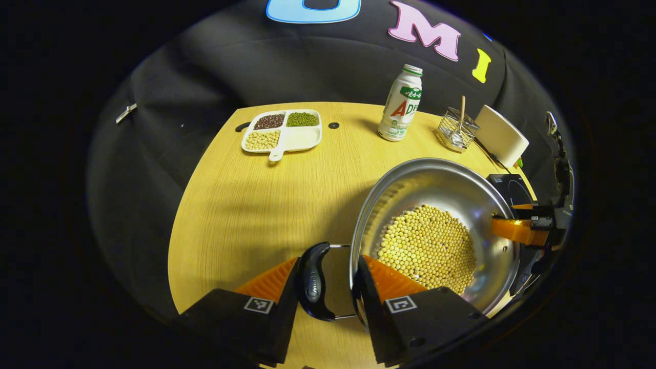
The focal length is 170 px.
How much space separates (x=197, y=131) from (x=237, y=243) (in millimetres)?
555

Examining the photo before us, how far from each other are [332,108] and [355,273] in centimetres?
45.2

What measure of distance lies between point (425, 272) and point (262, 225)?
0.754 ft

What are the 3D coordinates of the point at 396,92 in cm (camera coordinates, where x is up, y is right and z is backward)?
(20.4, 13.0, -24.1)

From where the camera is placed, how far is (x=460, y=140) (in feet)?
1.003

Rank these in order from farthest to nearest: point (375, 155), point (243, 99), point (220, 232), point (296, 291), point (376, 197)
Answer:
point (243, 99) > point (375, 155) > point (220, 232) > point (376, 197) > point (296, 291)

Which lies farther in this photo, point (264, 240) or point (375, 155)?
point (375, 155)

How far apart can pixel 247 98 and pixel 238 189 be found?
0.381m

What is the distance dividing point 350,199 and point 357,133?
192 millimetres

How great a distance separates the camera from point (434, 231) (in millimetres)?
202

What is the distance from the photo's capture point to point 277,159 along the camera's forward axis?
25.1 cm

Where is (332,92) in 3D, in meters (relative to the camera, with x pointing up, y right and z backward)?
(0.372, 0.016, -0.477)

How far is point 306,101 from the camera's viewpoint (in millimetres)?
481

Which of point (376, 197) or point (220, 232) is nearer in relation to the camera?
point (376, 197)

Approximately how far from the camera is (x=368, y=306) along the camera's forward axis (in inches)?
2.71

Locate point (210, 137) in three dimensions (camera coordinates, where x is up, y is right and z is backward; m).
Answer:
(0.219, -0.449, -0.479)

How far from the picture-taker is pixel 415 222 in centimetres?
21.2

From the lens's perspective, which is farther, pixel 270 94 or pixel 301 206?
pixel 270 94

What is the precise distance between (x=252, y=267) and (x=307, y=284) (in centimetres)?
10.7

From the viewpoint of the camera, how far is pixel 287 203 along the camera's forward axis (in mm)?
225

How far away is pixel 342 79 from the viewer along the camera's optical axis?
1.447 ft

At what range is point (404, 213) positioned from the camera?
218 millimetres

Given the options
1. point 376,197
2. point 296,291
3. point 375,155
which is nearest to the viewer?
point 296,291
